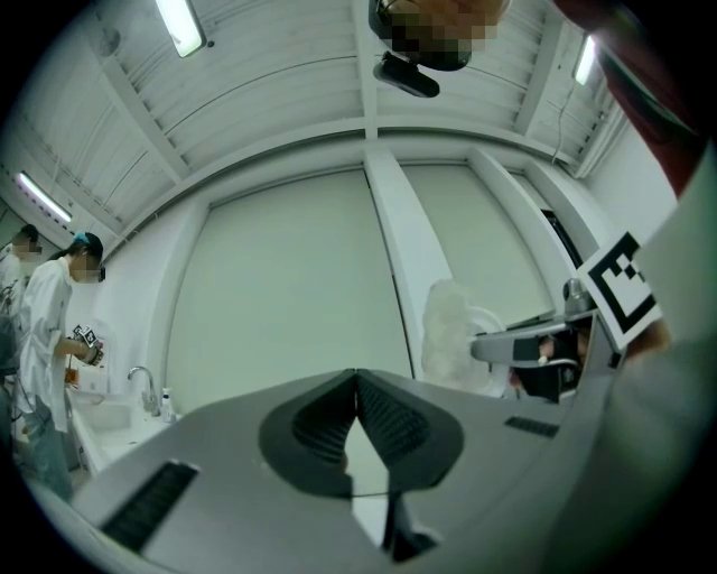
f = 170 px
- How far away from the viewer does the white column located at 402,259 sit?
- The white column located at 402,259 sits about 75.6 cm away.
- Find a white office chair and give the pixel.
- I can't spot any white office chair.
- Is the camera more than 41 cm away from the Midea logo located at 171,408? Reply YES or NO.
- The camera can't see the Midea logo from here.
